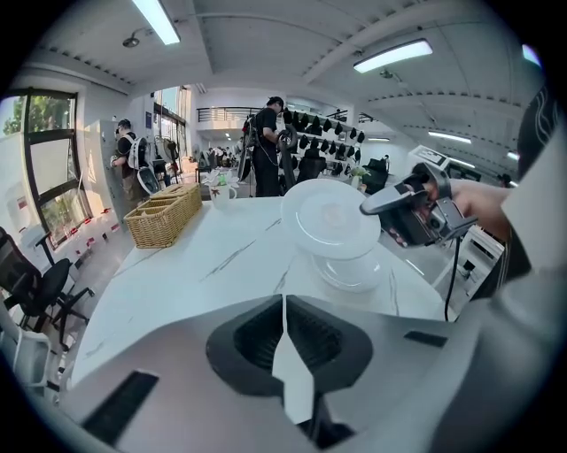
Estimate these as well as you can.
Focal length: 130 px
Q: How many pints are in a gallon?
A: There are 8 pints in a gallon.
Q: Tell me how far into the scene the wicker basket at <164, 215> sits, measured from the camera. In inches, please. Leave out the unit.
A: 10
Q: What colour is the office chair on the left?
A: Black
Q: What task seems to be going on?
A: Handling plates with grippers
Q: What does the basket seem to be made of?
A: Woven wicker
